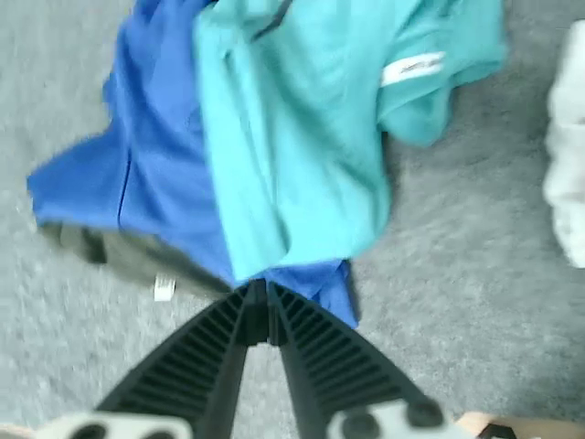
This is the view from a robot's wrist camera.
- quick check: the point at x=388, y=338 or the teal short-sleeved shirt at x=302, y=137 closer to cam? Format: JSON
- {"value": "teal short-sleeved shirt at x=302, y=137"}
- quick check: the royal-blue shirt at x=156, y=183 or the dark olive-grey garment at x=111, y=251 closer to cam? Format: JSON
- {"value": "royal-blue shirt"}
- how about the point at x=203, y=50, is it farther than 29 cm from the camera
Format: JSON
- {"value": false}
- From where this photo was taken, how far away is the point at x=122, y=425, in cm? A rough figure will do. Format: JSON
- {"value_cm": 7}
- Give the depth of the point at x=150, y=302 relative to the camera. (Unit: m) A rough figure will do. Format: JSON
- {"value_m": 0.31}
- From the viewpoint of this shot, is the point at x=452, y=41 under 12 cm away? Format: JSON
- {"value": false}
